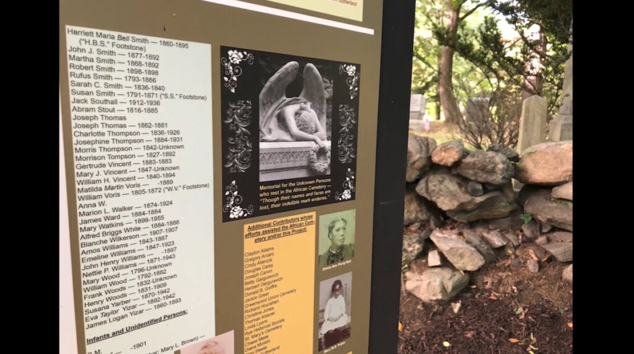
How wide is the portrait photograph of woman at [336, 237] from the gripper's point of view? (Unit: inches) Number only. 2.3
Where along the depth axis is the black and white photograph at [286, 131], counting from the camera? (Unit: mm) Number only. 885
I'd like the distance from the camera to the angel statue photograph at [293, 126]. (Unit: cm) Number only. 89.1
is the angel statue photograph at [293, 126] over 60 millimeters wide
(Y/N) Y
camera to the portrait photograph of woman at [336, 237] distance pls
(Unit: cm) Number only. 97.6
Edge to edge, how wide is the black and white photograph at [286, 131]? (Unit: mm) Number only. 212
